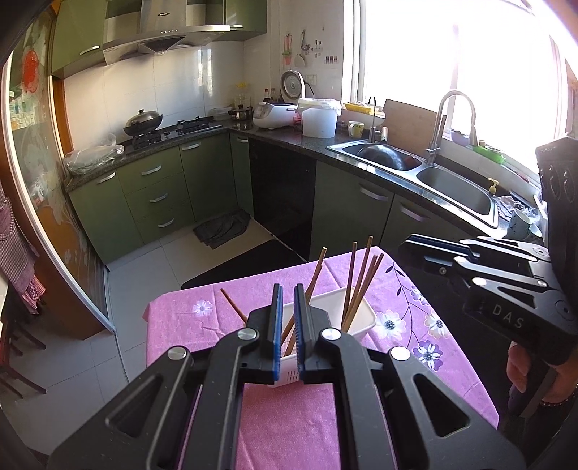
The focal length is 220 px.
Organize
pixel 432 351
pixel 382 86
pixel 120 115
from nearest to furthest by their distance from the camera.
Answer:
1. pixel 432 351
2. pixel 382 86
3. pixel 120 115

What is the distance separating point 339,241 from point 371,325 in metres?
0.879

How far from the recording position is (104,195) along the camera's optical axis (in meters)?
1.085

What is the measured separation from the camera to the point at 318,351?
2.90 inches

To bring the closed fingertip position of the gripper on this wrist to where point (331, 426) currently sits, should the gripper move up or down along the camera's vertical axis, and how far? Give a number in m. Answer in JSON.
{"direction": "down", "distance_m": 0.251}

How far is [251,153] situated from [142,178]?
77.1 centimetres

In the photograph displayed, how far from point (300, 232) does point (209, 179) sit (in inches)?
32.78

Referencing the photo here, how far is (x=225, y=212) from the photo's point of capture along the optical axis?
6.127 ft

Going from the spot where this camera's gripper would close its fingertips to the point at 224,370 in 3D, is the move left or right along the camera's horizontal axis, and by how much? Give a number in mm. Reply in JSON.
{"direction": "left", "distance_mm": 20}

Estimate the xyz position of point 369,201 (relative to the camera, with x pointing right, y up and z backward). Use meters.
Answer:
(0.325, 0.141, -0.832)

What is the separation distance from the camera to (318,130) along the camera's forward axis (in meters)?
1.116

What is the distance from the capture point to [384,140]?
3.236 ft

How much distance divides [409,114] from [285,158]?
760 mm

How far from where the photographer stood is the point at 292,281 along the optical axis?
474 mm

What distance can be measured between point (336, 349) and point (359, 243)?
0.953 m

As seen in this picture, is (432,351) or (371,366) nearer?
(371,366)

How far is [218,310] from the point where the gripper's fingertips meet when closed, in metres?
0.332

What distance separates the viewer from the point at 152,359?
0.310 m

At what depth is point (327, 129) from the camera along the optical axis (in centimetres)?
111.8

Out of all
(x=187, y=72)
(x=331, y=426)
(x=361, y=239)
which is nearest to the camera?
(x=331, y=426)

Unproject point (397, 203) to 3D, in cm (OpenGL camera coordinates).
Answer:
(39.8, 11.9, -72.4)

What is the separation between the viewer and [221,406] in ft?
0.152

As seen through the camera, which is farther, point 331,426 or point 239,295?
point 239,295

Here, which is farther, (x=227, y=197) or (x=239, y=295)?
(x=227, y=197)

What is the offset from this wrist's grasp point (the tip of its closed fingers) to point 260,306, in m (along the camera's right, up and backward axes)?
(-0.052, -0.101, -0.292)

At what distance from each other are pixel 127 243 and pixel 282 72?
1.827 m

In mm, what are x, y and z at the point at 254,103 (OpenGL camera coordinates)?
(-299, 1240, -1797)
